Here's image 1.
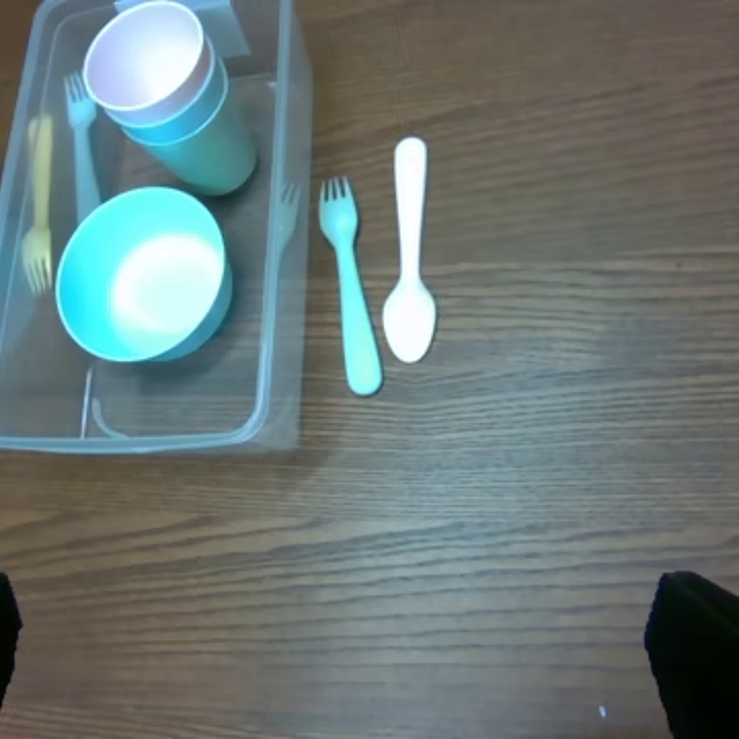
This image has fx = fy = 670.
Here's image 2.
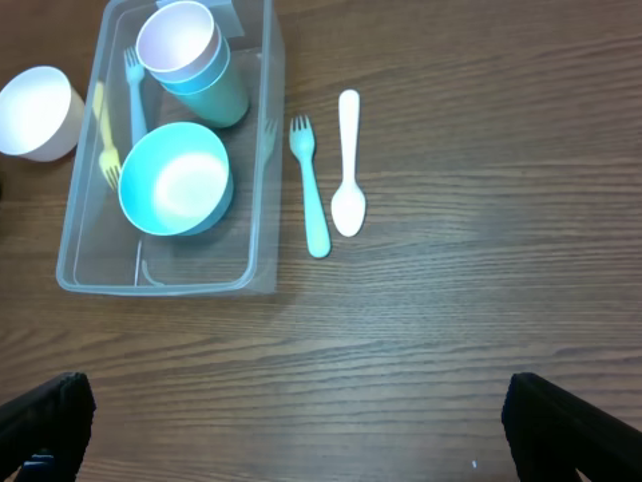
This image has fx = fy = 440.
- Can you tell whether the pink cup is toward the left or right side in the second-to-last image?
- Left.
